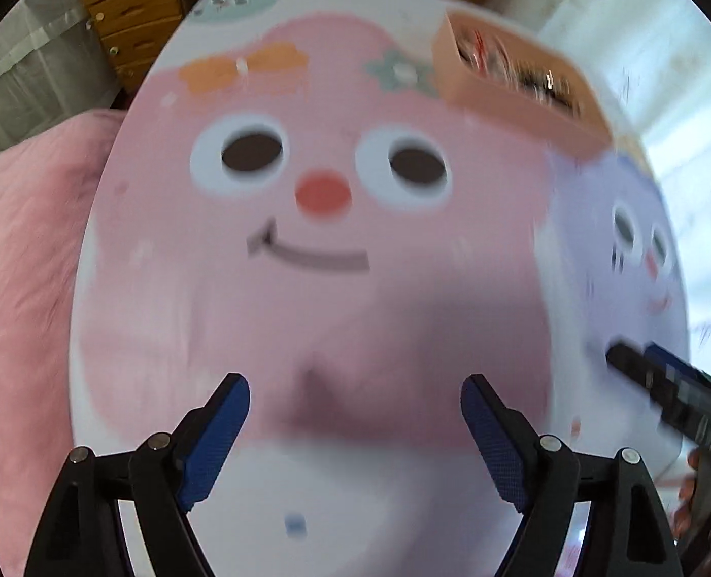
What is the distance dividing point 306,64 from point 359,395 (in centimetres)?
24.9

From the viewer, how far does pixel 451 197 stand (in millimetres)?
197

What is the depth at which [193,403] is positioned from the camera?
145mm

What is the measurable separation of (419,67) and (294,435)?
0.301 meters

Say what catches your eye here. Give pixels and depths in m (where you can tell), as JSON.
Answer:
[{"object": "table", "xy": [161, 237], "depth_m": 0.161}, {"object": "pink-orange jewelry box", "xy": [516, 84]}, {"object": "pink quilt", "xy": [3, 282]}]

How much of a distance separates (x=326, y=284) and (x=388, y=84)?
17.3cm

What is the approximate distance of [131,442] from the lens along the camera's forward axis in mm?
133

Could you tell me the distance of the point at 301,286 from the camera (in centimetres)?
16.9

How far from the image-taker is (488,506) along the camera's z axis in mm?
157

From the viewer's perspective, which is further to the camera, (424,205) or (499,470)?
(424,205)

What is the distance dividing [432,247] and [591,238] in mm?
168

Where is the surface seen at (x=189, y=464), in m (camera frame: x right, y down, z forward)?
(-0.041, 0.044, 0.061)

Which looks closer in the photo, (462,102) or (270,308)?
(270,308)

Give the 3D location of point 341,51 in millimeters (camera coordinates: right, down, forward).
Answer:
(-12, -207, 216)

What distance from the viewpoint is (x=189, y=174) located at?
0.172 meters

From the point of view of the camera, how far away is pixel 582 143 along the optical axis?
212 mm

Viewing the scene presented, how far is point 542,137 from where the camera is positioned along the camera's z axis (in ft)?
0.735

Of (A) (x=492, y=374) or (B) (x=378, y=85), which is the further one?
(B) (x=378, y=85)
